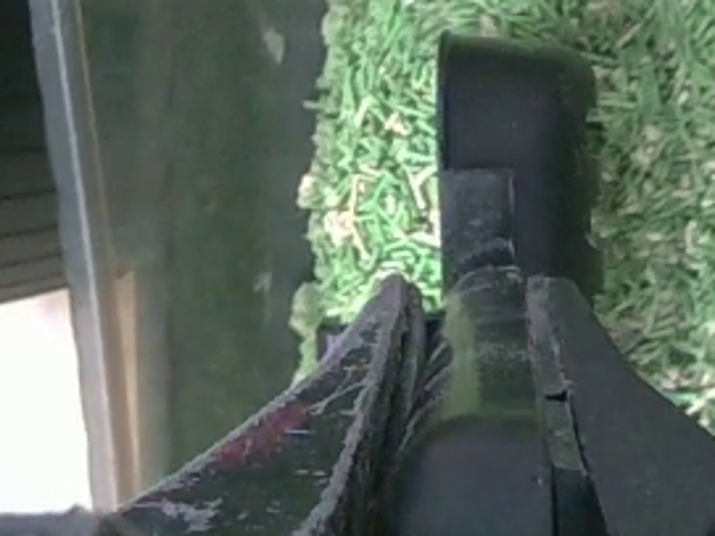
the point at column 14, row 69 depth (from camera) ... 0.303 m
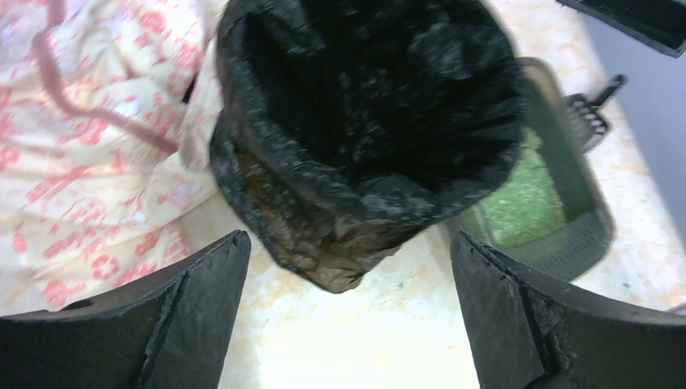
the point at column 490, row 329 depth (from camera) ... 0.107 m
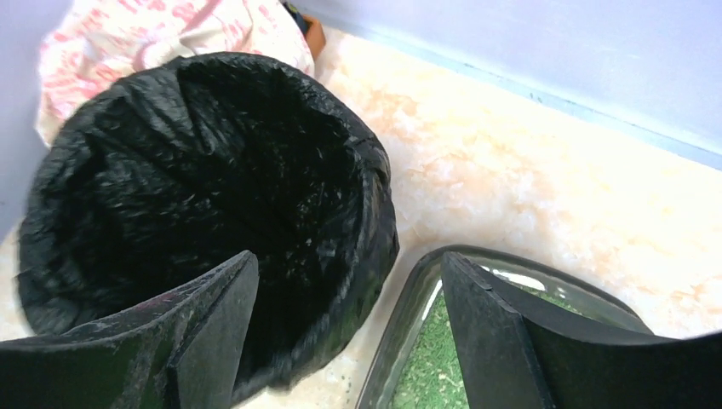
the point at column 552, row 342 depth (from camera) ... 0.067 m
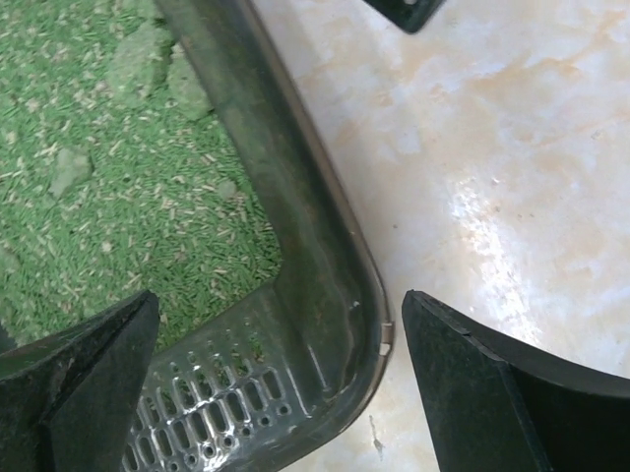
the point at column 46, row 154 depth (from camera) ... 0.247 m
